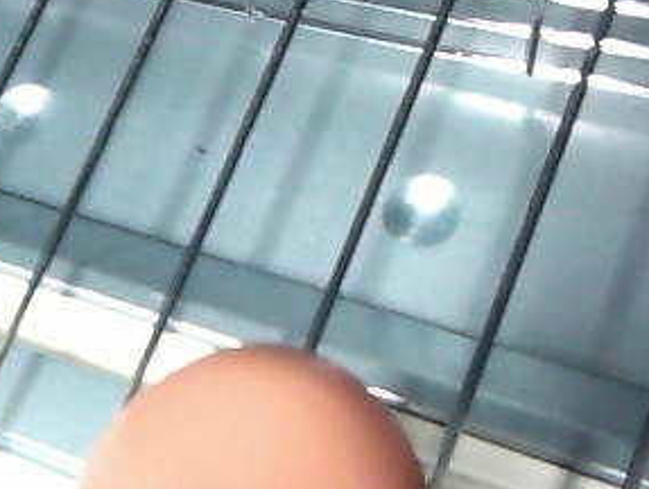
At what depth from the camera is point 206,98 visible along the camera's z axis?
24.0 cm

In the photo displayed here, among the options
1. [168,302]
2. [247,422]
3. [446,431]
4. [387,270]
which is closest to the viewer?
[247,422]

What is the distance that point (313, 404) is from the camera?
0.329 feet

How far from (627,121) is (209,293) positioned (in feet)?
0.307

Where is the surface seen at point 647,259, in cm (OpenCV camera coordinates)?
(6.2, 0.3, 20.3)

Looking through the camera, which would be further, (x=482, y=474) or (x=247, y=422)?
(x=482, y=474)

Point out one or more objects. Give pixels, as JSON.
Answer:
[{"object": "rack", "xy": [272, 78]}]

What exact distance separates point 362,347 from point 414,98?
53 mm

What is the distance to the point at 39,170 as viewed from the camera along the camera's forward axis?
238 millimetres

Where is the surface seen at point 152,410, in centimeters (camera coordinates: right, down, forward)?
(-1.7, 1.7, 10.2)

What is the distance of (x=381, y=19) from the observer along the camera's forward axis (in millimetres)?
238

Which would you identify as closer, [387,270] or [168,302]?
[168,302]

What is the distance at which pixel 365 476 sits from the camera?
97 mm

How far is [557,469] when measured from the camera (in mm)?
160

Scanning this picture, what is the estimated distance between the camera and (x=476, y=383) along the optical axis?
0.517ft

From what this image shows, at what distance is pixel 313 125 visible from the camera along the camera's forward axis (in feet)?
0.755

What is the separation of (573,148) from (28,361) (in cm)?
11.8

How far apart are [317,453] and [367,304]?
0.344ft
